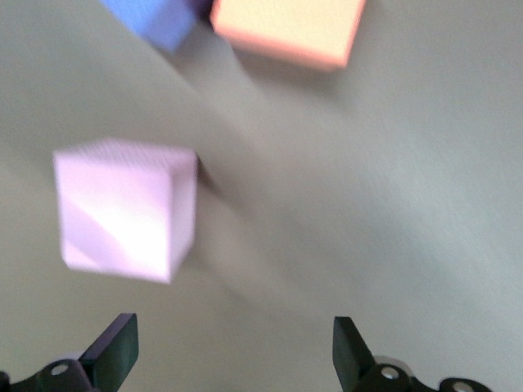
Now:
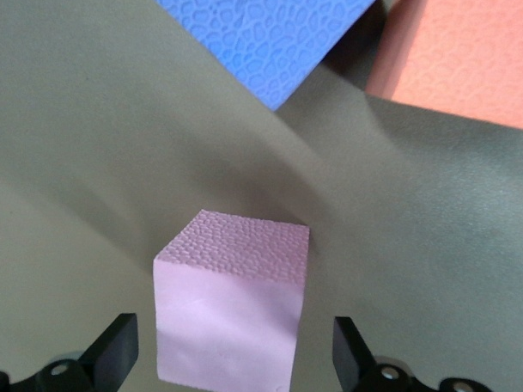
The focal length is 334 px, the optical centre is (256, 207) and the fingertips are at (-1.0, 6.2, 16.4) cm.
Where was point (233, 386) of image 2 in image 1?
[123, 263]
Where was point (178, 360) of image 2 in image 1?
[80, 243]
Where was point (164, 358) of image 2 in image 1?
[69, 242]
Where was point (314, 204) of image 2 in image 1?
[197, 132]
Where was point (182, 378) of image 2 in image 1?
[84, 261]
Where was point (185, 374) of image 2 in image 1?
[87, 256]
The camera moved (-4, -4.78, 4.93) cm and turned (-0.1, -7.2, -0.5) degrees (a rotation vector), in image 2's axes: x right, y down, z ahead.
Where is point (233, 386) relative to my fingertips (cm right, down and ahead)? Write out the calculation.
Match in image 1: (123, 263)
Lens distortion: small
Corrected for the turn = (123, 263) rotated by (0.1, 7.2, 0.5) degrees = (169, 259)
Shift in y = 259 - 386 = -127 px
Pixels from centre = 259 - 207 = 52 px
Depth = (focal length × move down - pixels from centre × move ahead) / shift = (334 × (-4.78) - 52 × 4.93) / (-127) = (-1596.52 - 256.36) / (-127) = -1852.88 / (-127) = 14.6 cm
Right of the camera = (x - centre x) × depth / focal length = (233 - 256) × 14.6 / 334 = -1.0 cm
Down from the camera = (y - centre y) × depth / focal length = (386 - 207) × 14.6 / 334 = 7.8 cm
Offset = (right, down, depth) - fingertips = (-1.0, 7.8, 14.6) - (-1.0, 6.2, 16.4) = (0.0, 1.6, -1.8) cm
If I closed now, would that point be between the fingertips? maybe
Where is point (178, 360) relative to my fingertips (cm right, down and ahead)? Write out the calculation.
Match in image 1: (80, 243)
Lens distortion: small
Corrected for the turn = (80, 243) rotated by (0.1, 7.2, 0.5) degrees = (130, 239)
Shift in y = 239 - 360 = -121 px
Pixels from centre = 239 - 207 = 32 px
Depth = (focal length × move down - pixels from centre × move ahead) / shift = (334 × (-4.78) - 32 × 4.93) / (-121) = (-1596.52 - 157.76) / (-121) = -1754.28 / (-121) = 14.5 cm
Right of the camera = (x - centre x) × depth / focal length = (178 - 256) × 14.5 / 334 = -3.4 cm
Down from the camera = (y - centre y) × depth / focal length = (360 - 207) × 14.5 / 334 = 6.6 cm
Offset = (right, down, depth) - fingertips = (-3.4, 6.6, 14.5) - (-1.0, 6.2, 16.4) = (-2.4, 0.4, -1.9) cm
If I closed now, would that point be between the fingertips? maybe
